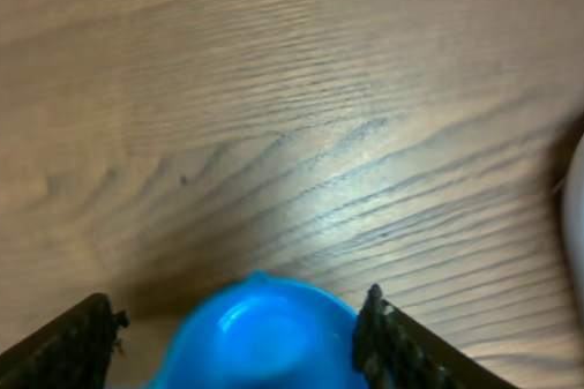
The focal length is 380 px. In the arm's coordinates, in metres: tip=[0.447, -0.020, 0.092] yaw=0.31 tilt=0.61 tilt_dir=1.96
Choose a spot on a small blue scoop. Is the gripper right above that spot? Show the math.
Small blue scoop: at (266, 336)
Where the gripper would land: (250, 278)
Offset right in the image ≈ 0.008 m
Offset up in the image ≈ -0.027 m
Image right, in the arm's axes = (cos(yaw), sin(yaw)) = (cos(0.31), sin(0.31)) = (0.952, 0.305)
Image up, in the arm's axes = (-sin(yaw), cos(yaw)) = (-0.305, 0.952)
Move = offset right × image right + offset up × image up = 0.008 × (0.952, 0.305) + (-0.027) × (-0.305, 0.952) = (0.016, -0.023) m
Goal = tip + move = (0.447, -0.020) + (0.016, -0.023) = (0.463, -0.043) m
Distance to move = √(0.016² + (-0.023)²) = 0.028 m
Lined up (within 0.02 m)? 0.028 ≥ 0.02, so no
